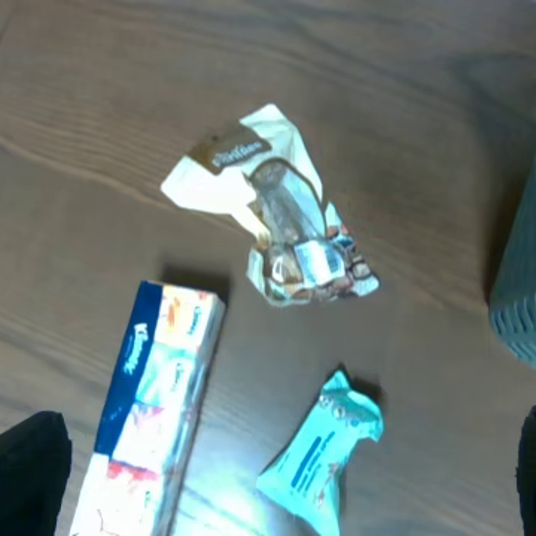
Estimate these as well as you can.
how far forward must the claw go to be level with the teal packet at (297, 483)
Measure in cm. 21.8 cm
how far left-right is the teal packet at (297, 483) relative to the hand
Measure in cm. 3.7 cm right
